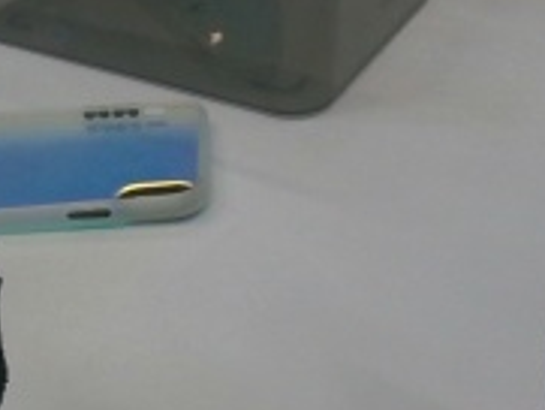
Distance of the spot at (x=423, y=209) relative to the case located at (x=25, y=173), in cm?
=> 15.6 cm
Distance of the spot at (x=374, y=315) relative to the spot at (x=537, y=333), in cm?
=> 4.8 cm
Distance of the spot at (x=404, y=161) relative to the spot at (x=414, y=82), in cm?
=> 6.4 cm
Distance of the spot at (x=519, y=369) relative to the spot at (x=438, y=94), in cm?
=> 15.4 cm
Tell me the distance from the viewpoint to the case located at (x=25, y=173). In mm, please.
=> 260 mm
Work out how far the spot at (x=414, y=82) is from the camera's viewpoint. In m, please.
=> 0.319 m
